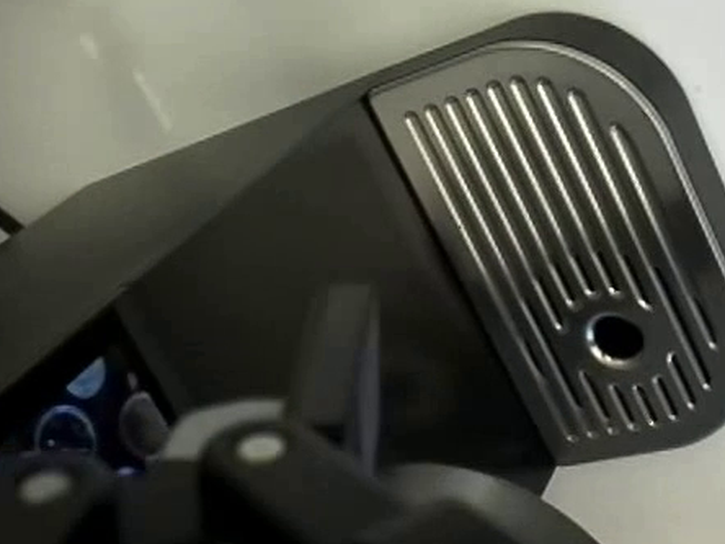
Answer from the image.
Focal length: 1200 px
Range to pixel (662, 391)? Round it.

52 centimeters

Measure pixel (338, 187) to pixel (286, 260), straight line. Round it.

5 centimeters

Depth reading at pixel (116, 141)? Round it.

64 centimeters

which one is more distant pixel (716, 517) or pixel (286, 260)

pixel (716, 517)

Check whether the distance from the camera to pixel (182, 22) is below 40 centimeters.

no

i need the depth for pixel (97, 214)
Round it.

56 centimeters

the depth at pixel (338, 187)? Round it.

49 centimeters

